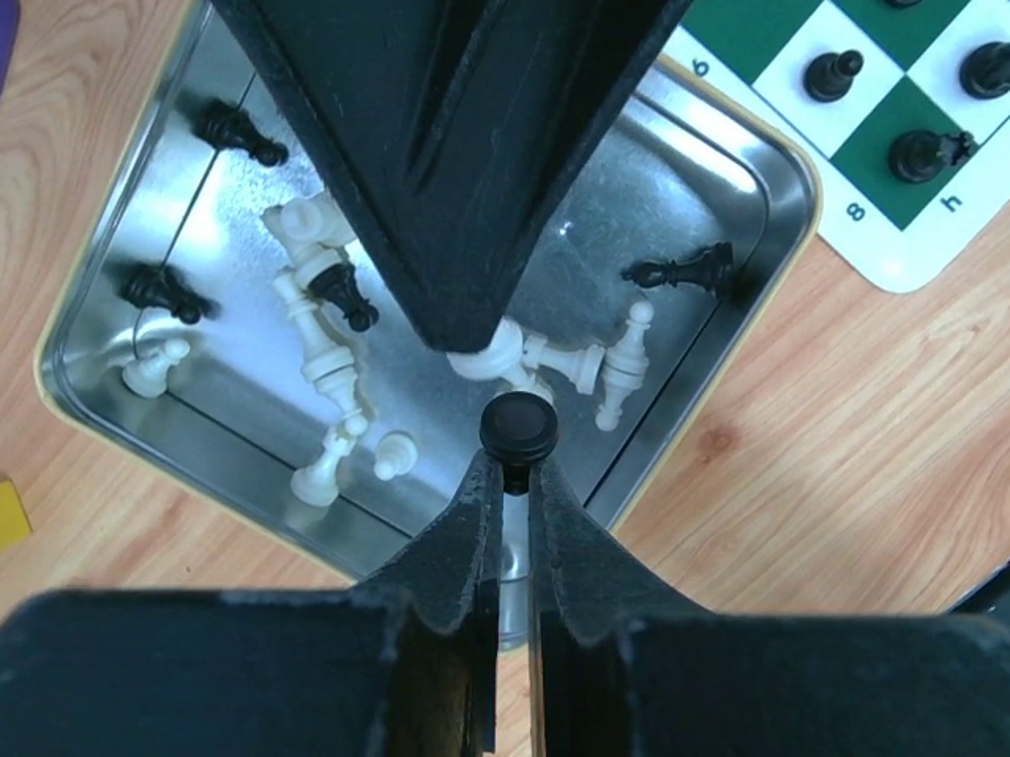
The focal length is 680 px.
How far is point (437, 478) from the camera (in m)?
0.264
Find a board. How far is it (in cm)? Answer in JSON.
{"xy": [900, 227], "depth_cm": 23.8}
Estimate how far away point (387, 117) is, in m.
0.093
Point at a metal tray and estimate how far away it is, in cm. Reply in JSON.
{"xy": [692, 180], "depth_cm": 23.7}
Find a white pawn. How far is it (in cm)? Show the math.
Position in the image: (147, 369)
Opposite edges: (130, 388), (189, 349)
Size in the image = sqrt((189 - 130)^2 + (388 - 349)^2) = 71 px
Real size ≈ 2.5 cm
Distance from the camera = focal length * real size / size in the image = 680 * 2.5 / 71 = 23.9 cm
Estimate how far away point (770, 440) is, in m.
0.258
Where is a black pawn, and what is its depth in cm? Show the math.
Position in the image: (830, 71)
Opposite edges: (804, 76), (854, 76)
Size in the image = 854 - 804 = 50 px
Real size ≈ 1.6 cm
Distance from the camera = focal length * real size / size in the image = 680 * 1.6 / 50 = 21.8 cm
